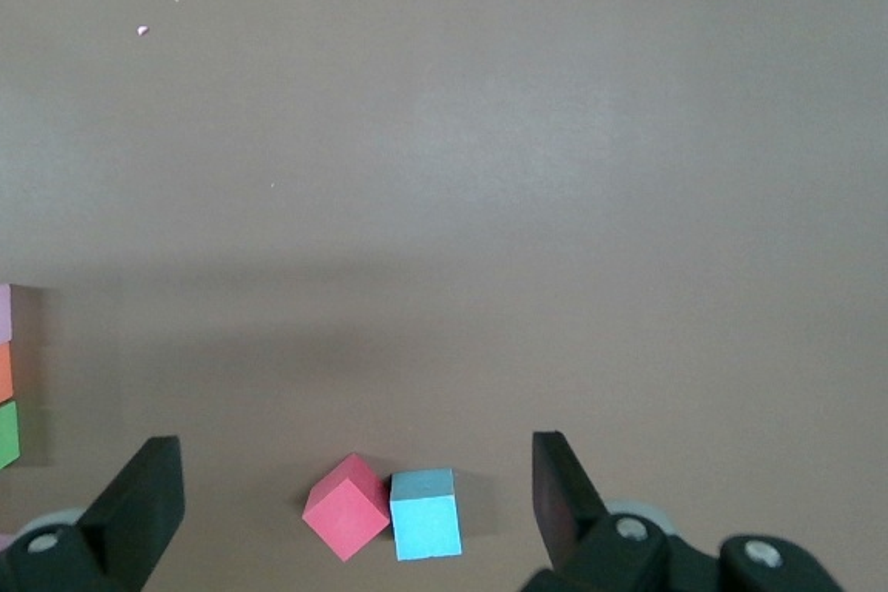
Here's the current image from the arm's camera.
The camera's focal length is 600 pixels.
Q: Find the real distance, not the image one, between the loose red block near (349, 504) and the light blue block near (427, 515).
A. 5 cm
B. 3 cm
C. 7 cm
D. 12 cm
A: C. 7 cm
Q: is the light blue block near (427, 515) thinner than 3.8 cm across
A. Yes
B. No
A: B. No
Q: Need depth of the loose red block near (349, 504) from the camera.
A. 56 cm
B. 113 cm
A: A. 56 cm
